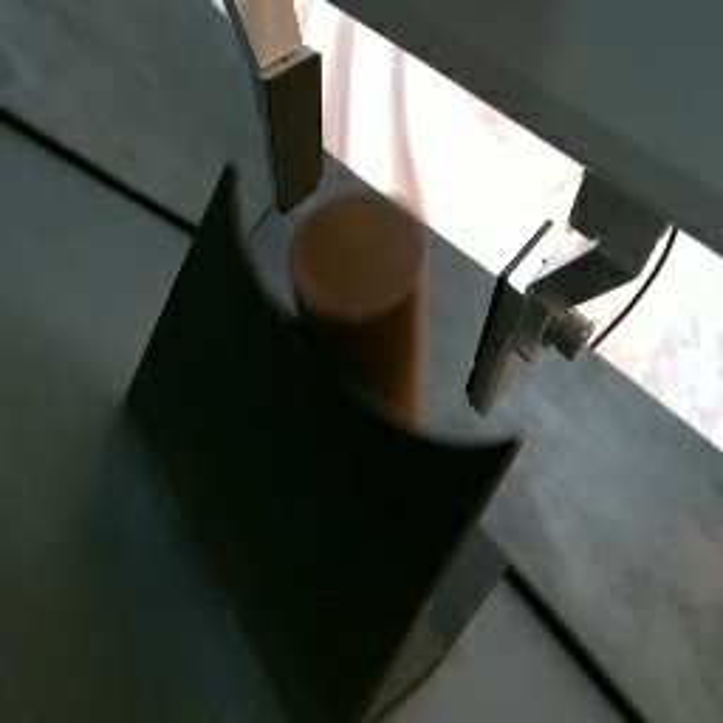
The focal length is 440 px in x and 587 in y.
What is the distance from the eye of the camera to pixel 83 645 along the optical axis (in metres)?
0.090

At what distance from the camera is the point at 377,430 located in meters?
0.110

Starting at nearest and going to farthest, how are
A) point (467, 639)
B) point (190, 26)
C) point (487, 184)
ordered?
point (467, 639) < point (190, 26) < point (487, 184)

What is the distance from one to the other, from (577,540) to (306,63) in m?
0.293

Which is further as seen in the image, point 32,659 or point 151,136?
point 151,136

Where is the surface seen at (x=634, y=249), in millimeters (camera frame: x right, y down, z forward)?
(58, -18, 90)

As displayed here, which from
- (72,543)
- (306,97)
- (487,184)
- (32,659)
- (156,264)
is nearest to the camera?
(32,659)

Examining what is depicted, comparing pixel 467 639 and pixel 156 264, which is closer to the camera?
pixel 467 639

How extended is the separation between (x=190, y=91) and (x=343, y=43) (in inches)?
17.22

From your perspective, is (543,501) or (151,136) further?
(151,136)

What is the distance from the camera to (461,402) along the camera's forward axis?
1.219 feet

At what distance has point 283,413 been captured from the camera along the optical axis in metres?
0.126

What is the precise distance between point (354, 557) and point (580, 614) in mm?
239

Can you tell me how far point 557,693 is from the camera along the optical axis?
8.62 inches

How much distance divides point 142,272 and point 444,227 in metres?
0.459

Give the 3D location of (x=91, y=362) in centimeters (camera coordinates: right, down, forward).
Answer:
(-9.9, -0.1, 16.7)

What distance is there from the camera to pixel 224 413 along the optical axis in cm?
13.8

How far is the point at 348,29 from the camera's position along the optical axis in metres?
0.788

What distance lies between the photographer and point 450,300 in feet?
1.461

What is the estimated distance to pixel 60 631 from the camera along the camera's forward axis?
89 mm

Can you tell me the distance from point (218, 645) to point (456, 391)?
0.972 feet

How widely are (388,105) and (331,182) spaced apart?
0.216 meters

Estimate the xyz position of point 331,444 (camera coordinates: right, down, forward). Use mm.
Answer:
(-6, 16, 116)
